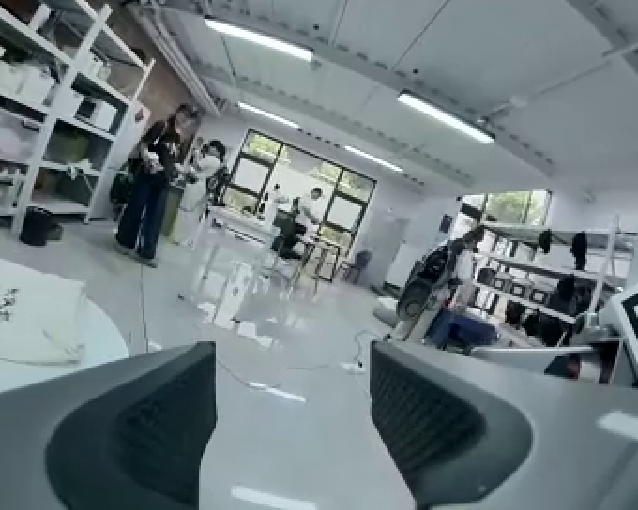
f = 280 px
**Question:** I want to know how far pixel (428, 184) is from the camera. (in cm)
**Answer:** 441.1 cm.

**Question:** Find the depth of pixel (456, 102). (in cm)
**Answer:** 278.3 cm.

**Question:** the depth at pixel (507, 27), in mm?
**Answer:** 1509 mm.

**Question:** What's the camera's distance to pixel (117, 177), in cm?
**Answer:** 269.3 cm.

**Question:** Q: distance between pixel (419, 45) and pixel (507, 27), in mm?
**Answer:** 823 mm.

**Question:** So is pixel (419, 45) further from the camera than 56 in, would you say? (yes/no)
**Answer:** Yes.

